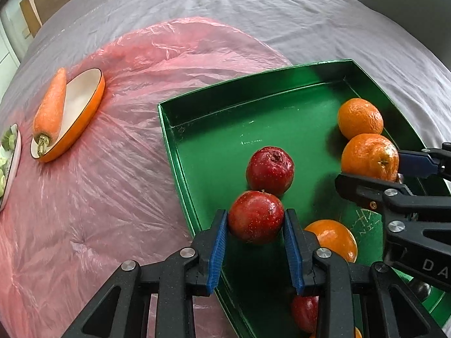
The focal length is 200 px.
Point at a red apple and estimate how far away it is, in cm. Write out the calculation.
Location: (255, 217)
Edge pixels: (229, 210), (281, 223)
Apparent size = √((281 − 229)² + (223 − 210)²) = 54 px
Real size ≈ 3.1 cm
Distance from the camera = focal length × real size / apparent size = 200 × 3.1 / 54 = 11.5 cm
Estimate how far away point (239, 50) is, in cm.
22.5
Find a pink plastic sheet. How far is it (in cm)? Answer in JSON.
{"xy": [102, 206], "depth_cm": 13.7}
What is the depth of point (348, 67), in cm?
20.0
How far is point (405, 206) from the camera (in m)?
0.070
